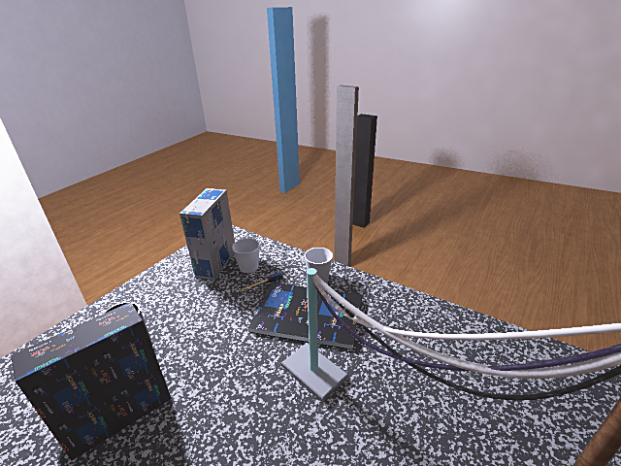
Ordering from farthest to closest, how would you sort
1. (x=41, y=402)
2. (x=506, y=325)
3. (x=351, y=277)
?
(x=351, y=277) > (x=506, y=325) > (x=41, y=402)

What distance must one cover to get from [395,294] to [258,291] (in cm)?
35.7

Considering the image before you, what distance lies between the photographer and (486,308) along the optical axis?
2.05 metres

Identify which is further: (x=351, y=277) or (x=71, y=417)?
(x=351, y=277)

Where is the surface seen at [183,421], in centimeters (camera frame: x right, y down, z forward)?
(-23.1, 34.4, 66.4)

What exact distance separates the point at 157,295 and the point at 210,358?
27.7cm

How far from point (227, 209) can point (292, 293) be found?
0.31 m

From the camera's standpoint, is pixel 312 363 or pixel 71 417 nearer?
pixel 71 417

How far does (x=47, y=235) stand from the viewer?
5.641 feet

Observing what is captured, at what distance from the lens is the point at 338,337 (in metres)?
0.80

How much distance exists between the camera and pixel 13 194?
1.56 metres

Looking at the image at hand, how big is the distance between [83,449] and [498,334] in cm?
67.8

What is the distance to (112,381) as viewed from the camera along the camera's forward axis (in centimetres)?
60.0

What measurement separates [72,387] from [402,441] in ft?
1.77

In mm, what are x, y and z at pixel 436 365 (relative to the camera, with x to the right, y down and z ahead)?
(166, 175, 481)

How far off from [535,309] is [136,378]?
2.10m

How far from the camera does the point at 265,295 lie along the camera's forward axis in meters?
0.93

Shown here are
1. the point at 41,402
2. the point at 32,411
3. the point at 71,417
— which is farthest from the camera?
the point at 32,411

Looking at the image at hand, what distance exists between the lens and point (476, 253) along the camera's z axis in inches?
98.20

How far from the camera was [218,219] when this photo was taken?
99.3cm

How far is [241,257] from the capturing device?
0.99m

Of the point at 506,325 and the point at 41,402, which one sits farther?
the point at 506,325

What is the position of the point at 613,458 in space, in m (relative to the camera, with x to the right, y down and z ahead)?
(0.494, 0.368, 0.594)
